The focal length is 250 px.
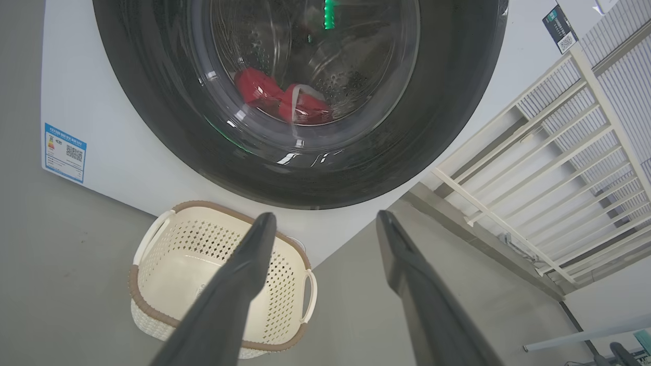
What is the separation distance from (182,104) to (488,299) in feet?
5.392

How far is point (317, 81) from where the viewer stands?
1.584 feet

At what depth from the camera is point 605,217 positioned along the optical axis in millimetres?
1741

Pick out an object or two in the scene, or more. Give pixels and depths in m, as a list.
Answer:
- white railing [554,168]: 1.516 m

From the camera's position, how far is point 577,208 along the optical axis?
171.3cm

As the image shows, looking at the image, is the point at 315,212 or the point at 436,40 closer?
the point at 436,40

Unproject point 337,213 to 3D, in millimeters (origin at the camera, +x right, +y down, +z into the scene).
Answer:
(26, 68, 539)

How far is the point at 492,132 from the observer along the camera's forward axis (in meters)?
1.518

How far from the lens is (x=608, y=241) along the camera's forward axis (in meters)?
1.820

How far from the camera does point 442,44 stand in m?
0.322

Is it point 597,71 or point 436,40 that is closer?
point 436,40

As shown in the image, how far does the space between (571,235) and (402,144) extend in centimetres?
232.7

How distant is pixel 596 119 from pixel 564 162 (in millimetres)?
276

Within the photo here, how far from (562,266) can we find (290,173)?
2677mm

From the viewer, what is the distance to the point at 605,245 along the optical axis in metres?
1.848

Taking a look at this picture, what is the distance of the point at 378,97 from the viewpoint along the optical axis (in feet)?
1.351

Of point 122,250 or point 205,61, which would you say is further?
point 122,250

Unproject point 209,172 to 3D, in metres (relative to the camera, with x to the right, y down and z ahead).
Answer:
(-0.193, -0.016, 0.423)
